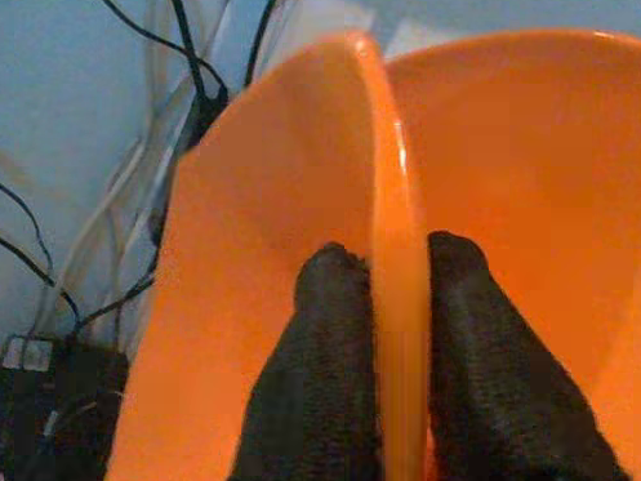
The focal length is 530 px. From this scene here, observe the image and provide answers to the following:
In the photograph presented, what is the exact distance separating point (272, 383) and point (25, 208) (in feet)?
1.52

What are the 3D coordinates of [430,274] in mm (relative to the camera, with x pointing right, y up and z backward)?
(16, -5, -77)

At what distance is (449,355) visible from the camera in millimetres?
67

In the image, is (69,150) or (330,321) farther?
(69,150)

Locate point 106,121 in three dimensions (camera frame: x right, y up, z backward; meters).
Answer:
(-0.176, 0.098, -0.437)

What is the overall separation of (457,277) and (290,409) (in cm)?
3.0

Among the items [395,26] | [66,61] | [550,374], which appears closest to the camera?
[550,374]

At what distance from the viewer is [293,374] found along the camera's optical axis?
0.06 m

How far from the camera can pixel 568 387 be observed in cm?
6.1

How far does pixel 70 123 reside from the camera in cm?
43.1

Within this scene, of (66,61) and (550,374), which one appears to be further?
(66,61)

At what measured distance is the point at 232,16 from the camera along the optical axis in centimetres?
43.0

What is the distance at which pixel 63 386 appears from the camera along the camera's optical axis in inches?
18.24

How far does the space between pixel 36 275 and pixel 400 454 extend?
1.641ft

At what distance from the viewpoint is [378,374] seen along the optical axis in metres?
0.07

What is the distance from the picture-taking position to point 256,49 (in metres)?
0.42

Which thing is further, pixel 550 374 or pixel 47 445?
pixel 47 445

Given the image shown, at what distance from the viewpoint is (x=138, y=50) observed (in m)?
0.41

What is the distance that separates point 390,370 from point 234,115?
0.333 feet

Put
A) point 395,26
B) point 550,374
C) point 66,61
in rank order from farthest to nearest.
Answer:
point 66,61
point 395,26
point 550,374

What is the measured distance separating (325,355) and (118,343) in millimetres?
513

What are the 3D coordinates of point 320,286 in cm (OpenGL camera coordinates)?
(0.0, -0.7, -7.6)
